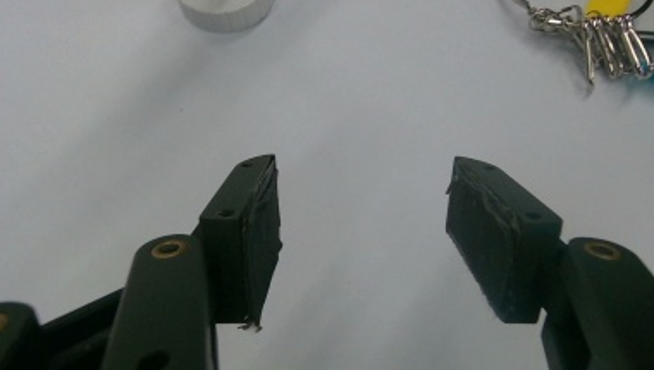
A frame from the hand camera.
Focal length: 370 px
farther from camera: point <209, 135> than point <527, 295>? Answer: Yes.
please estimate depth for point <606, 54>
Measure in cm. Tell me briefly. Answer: Relative to the camera, point <606, 54> sits at a depth of 20.9 cm.
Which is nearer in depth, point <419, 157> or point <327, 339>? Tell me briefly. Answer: Of point <327, 339> and point <419, 157>, the one nearer the lens is point <327, 339>.
